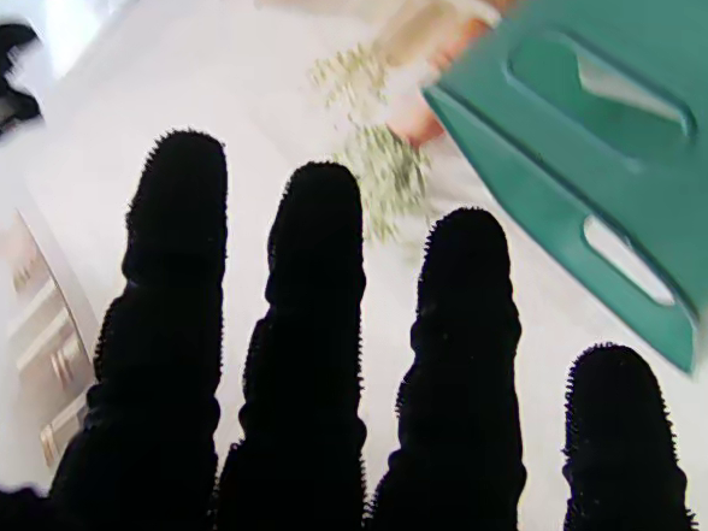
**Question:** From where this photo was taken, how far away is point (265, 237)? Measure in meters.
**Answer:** ~0.811 m

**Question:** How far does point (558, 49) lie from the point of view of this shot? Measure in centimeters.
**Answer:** ~29.2 cm

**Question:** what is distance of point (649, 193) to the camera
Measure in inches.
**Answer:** ~10.4 in

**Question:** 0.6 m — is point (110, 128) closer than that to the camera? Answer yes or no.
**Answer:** No

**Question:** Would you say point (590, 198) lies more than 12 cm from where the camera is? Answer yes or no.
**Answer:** Yes

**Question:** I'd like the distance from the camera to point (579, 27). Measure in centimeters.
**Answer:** ~29.2 cm

